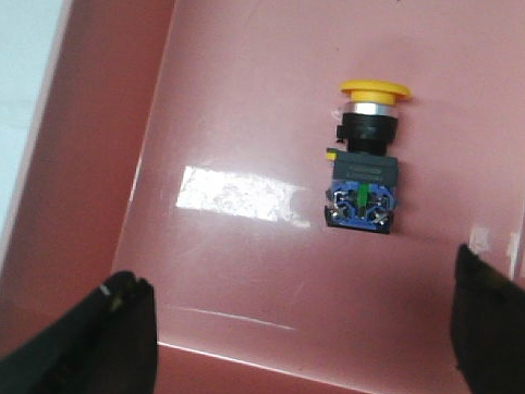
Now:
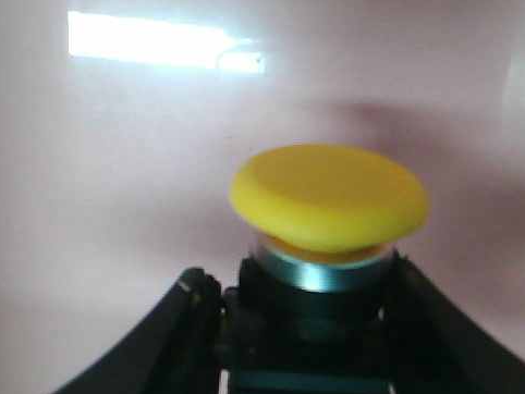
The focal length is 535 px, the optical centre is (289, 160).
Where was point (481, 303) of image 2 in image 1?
[461, 200]
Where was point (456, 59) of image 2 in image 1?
[446, 48]
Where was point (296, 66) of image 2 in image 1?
[356, 45]
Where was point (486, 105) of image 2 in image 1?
[463, 75]
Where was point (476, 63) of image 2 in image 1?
[457, 51]
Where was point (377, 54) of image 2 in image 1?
[401, 42]
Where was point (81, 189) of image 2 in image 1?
[225, 104]
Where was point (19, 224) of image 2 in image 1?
[185, 121]
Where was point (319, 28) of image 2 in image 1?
[370, 26]
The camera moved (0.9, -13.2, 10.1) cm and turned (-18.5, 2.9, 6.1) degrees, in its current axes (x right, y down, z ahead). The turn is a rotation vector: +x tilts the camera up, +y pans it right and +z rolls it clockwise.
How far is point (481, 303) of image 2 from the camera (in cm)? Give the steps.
Match in image 1: (461, 200)
Lens distortion: small
With the camera's turn undone = (461, 200) rotated by (18.5, -2.9, -6.1) degrees = (431, 8)
Parallax in y = 8 - 303 = -295 px
Pixels from centre = 8 - 160 = -152 px
Depth = (focal length * move down - pixels from centre * move ahead) / parallax = (535 * (-13.2) - (-152) * 10.1) / (-295) = (-7062 - (-1535.2)) / (-295) = -5526.8 / (-295) = 18.7 cm
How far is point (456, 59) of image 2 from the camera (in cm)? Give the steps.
Match in image 1: (446, 48)
Lens distortion: small
With the camera's turn undone = (446, 48) rotated by (18.5, -2.9, -6.1) degrees = (412, -167)
Parallax in y = -167 - 59 = -226 px
Pixels from centre = -167 - 160 = -327 px
Depth = (focal length * move down - pixels from centre * move ahead) / parallax = (535 * (-13.2) - (-327) * 10.1) / (-226) = (-7062 - (-3302.7)) / (-226) = -3759.3 / (-226) = 16.6 cm
